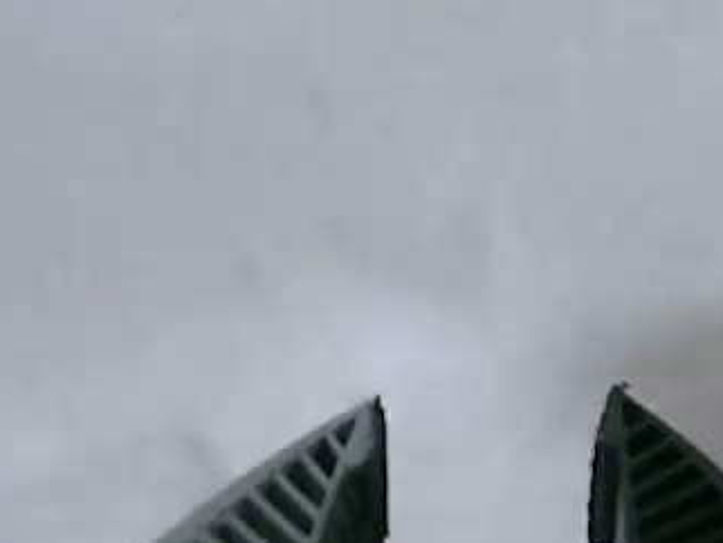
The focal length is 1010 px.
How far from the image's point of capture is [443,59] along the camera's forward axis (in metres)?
0.15

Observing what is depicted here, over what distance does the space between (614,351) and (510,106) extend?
4.0 centimetres

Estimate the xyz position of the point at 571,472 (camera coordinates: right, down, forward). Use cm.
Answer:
(3.2, 3.0, 15.1)

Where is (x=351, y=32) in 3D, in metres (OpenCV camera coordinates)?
(-0.001, -0.035, 0.148)

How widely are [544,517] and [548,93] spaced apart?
0.208ft

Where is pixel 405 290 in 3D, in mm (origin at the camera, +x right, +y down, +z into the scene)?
(6, 3, 150)

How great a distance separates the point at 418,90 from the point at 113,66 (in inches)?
1.73

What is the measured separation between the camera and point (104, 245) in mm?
150

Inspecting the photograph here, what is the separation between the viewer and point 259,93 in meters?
0.15

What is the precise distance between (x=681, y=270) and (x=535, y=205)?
2.4cm

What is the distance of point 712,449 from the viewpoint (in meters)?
0.15

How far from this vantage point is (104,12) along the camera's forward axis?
0.485 ft

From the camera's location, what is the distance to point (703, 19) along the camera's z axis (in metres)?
0.15

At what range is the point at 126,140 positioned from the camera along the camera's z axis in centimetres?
14.9

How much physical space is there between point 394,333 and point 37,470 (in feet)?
0.18

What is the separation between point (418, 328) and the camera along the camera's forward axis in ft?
0.49

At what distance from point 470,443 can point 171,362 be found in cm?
4.5

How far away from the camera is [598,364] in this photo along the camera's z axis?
0.493 feet
